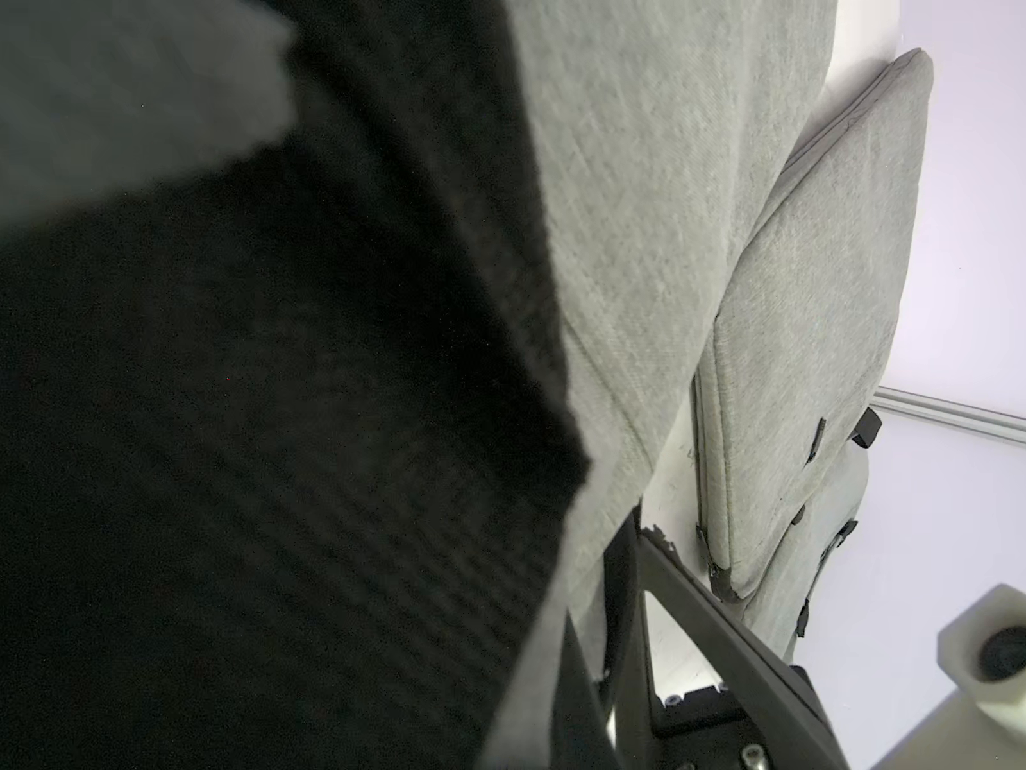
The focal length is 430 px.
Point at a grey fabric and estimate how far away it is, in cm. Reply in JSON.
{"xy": [796, 348], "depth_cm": 28.4}
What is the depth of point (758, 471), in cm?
29.4
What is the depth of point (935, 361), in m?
0.669
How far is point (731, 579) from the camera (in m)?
0.330
